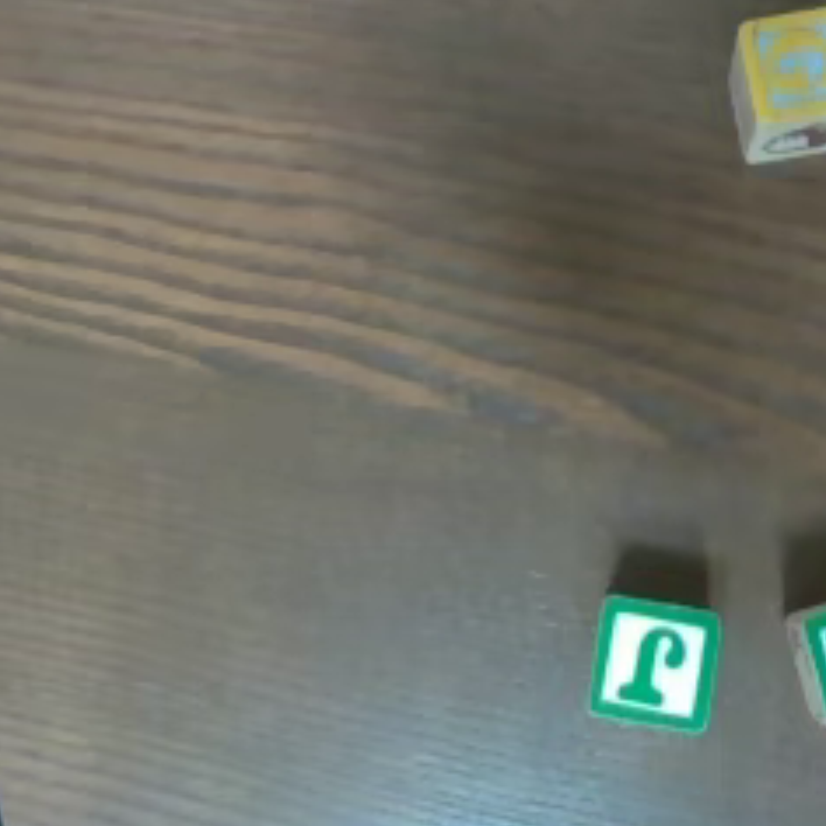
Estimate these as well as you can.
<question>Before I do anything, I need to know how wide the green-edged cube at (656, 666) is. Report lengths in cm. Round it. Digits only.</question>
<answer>3</answer>
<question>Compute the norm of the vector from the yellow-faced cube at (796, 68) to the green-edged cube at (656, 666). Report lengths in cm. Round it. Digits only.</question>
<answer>17</answer>
